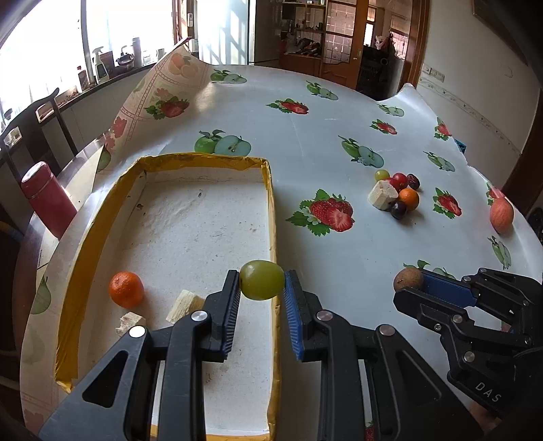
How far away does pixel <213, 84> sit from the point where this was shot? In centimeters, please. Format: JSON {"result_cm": 40.7}
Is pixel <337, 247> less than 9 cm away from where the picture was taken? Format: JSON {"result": false}
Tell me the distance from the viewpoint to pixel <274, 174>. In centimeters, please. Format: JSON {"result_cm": 29.4}
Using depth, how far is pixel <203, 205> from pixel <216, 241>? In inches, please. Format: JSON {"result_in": 2.3}
